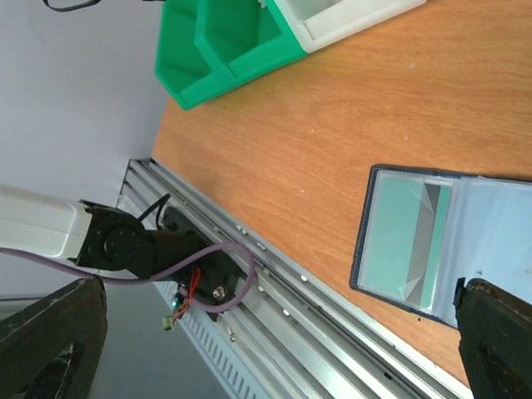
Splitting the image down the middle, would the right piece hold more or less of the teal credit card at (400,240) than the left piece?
more
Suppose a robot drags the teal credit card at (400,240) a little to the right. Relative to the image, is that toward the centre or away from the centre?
away from the centre
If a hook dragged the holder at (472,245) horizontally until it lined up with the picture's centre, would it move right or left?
left
